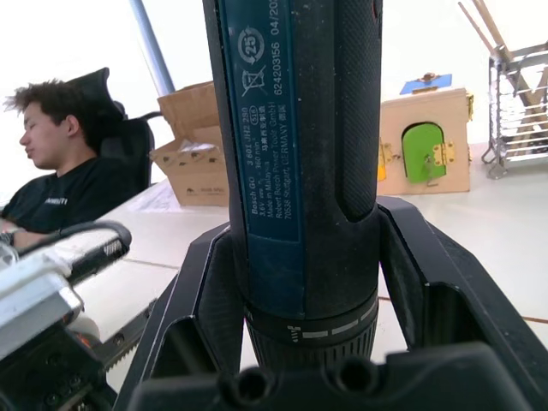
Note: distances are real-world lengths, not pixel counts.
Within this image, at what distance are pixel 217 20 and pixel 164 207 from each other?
0.594m

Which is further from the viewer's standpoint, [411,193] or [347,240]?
[411,193]

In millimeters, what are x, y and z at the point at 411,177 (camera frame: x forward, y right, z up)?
(430, 175, 35)

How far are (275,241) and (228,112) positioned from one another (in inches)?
1.10

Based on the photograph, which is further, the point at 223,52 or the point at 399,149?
the point at 399,149

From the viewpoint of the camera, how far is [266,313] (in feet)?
0.263

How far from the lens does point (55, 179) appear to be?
106.1 cm

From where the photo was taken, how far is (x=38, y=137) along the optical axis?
1023 millimetres

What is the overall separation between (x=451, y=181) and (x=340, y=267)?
0.412m

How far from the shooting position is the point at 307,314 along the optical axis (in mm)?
78

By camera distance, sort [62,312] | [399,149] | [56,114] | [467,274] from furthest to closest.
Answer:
[56,114], [399,149], [62,312], [467,274]

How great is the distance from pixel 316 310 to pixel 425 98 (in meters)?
0.379

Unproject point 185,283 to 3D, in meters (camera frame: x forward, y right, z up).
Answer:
(0.070, -0.019, -0.016)

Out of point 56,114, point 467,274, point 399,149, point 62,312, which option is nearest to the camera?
point 467,274

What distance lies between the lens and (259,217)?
7.1 cm

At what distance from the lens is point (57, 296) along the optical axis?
12.8cm

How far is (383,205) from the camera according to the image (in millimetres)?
86

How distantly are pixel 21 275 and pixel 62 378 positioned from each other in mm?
72

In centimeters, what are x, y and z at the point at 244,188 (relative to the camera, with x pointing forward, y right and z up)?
(7.0, -0.6, 0.3)

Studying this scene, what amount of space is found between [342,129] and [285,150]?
11 millimetres

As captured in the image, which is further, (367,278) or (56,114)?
(56,114)

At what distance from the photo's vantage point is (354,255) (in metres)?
0.074

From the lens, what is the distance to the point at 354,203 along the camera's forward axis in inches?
2.72
